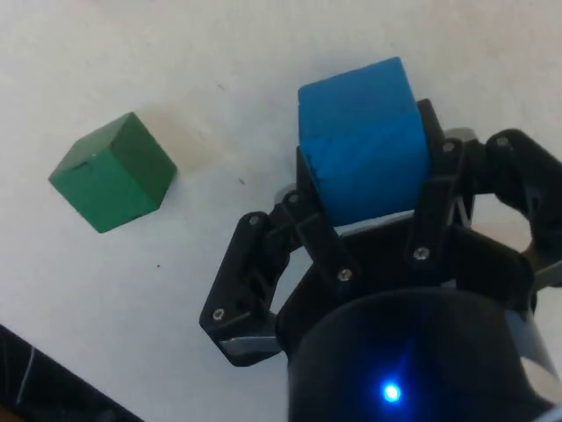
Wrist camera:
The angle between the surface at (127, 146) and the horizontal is 89°.
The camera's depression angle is 53°.
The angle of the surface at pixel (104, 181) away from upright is 89°.
